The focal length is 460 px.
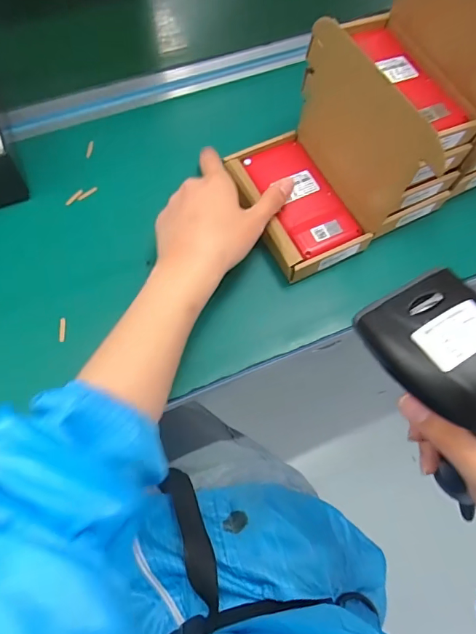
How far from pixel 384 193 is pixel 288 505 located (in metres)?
0.30

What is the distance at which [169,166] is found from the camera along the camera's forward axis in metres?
0.45

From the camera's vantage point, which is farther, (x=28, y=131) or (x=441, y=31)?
(x=28, y=131)

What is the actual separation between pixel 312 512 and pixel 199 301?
10.53 inches

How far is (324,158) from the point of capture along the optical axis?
409 millimetres

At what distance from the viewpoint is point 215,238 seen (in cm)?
33.4

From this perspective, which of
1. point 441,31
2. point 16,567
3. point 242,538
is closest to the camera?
point 16,567

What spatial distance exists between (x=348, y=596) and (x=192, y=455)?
0.702 feet

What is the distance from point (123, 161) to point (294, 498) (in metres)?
0.37

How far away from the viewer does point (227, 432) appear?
0.57 m

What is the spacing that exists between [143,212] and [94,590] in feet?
1.02

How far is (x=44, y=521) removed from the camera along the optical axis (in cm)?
22.2

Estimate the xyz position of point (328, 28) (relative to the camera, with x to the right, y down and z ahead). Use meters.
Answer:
(0.068, -0.216, 0.343)

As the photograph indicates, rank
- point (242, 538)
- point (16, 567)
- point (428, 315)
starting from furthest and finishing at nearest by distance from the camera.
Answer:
point (242, 538)
point (428, 315)
point (16, 567)

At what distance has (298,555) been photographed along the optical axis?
39.2cm

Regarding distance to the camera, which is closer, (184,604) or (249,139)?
(184,604)

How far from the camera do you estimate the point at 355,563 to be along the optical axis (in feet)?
1.49

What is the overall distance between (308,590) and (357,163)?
353 millimetres

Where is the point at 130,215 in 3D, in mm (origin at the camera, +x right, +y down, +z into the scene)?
(-100, -94, 425)

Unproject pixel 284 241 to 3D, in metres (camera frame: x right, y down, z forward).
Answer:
(0.038, -0.063, 0.380)

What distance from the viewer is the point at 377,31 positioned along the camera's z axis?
0.39m

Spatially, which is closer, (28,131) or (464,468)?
(464,468)

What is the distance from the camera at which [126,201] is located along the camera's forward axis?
1.403 feet
